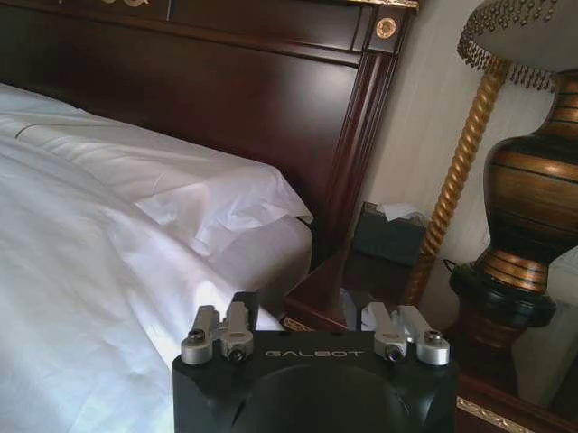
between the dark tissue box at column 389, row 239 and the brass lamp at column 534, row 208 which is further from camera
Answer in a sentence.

Of the dark tissue box at column 389, row 239 and the brass lamp at column 534, row 208, the one with the larger depth is the dark tissue box.

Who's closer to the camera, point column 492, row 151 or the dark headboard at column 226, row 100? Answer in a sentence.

Point column 492, row 151 and the dark headboard at column 226, row 100 differ in depth, and the closer of them is point column 492, row 151.

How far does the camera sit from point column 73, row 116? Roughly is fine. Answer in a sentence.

Relative to the camera, point column 73, row 116 sits at a depth of 0.92 m.

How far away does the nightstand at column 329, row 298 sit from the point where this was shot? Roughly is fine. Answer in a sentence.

The z-distance from the camera to the nightstand at column 329, row 298 is 0.52 m.

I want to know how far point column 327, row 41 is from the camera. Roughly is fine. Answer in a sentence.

From where the picture was taken, point column 327, row 41 is about 0.89 m away.

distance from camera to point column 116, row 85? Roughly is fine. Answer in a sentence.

The camera is separated from point column 116, row 85 by 1.21 m.

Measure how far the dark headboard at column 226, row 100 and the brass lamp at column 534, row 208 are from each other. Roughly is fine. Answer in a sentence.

The segment joining the dark headboard at column 226, row 100 and the brass lamp at column 534, row 208 has a length of 0.82 m.

